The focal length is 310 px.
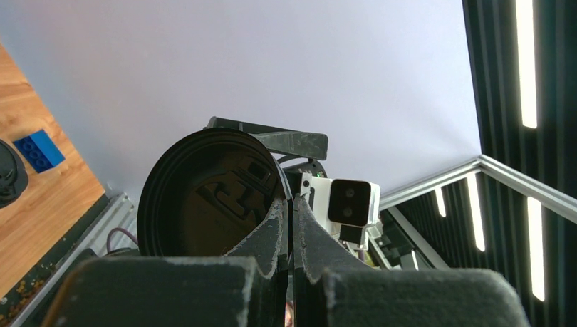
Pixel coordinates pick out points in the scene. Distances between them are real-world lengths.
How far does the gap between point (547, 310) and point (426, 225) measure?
173.6cm

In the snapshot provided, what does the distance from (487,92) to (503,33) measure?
1.543 feet

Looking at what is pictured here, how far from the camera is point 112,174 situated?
749 millimetres

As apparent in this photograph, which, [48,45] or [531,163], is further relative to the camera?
[531,163]

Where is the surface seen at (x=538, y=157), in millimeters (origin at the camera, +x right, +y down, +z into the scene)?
(1794, -41, 2155)

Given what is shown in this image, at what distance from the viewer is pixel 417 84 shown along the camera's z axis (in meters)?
0.765

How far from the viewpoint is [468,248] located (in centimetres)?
350.7

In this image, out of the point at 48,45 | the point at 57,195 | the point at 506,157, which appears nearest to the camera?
the point at 57,195

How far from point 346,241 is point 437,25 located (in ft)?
2.158

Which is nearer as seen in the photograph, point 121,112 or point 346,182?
point 346,182

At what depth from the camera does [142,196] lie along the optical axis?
0.167m

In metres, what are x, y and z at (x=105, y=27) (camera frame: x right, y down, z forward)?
(-0.376, -0.279, 0.634)

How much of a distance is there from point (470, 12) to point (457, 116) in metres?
2.118

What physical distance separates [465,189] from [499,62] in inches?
58.32

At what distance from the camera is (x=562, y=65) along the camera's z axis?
1808 mm

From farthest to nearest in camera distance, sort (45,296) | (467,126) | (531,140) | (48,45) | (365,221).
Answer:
1. (531,140)
2. (467,126)
3. (48,45)
4. (45,296)
5. (365,221)

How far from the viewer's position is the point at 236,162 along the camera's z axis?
0.168 m

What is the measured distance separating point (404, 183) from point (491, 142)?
2.195 meters

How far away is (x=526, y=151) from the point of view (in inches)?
88.21

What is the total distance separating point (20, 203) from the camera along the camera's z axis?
0.488m

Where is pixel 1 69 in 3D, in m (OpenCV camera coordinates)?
(-0.514, -0.169, 0.557)

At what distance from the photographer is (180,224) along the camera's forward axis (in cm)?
17.1
